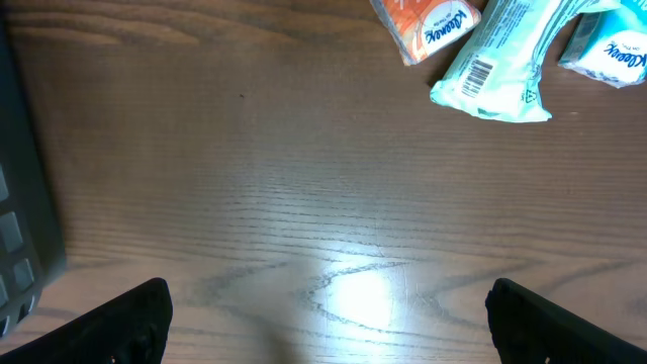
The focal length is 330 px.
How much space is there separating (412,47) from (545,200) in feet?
0.57

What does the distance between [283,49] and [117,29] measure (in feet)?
0.41

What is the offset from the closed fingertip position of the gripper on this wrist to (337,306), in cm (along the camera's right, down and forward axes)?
(1.1, 8.0, 20.6)

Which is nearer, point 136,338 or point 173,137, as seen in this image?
point 136,338

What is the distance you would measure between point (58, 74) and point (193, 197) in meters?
0.14

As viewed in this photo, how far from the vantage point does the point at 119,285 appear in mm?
300

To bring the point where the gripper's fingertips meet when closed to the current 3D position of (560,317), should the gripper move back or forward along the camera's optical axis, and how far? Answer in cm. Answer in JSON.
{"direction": "back", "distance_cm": 2.6}

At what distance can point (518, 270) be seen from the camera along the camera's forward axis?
0.945 ft

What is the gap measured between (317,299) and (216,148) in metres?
0.16

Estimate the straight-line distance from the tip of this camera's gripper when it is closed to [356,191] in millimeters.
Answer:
182

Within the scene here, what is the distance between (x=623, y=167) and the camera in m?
0.26

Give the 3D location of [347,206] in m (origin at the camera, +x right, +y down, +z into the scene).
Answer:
(0.018, 0.020, 0.277)

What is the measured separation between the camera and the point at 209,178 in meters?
0.27

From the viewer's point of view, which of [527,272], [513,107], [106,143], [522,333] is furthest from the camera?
[527,272]

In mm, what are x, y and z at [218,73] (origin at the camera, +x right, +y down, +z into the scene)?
(-82, -84, 252)

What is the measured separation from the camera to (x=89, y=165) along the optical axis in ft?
0.89

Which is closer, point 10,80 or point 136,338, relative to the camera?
point 136,338

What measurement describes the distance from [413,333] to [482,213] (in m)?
0.13

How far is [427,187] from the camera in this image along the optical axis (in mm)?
271

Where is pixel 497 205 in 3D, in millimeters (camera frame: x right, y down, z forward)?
(144, 19, 274)

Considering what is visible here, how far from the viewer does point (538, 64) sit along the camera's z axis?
0.684 ft

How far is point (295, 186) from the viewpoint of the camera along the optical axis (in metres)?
0.27

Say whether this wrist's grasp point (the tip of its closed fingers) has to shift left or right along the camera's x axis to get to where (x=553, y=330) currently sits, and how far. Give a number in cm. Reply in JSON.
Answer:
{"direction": "right", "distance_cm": 4.7}

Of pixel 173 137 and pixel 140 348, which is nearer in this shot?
pixel 140 348

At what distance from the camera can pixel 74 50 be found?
24.9 centimetres

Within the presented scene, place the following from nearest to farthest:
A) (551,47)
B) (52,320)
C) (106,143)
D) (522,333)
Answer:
(522,333) < (551,47) < (106,143) < (52,320)

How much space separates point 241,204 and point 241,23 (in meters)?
0.14
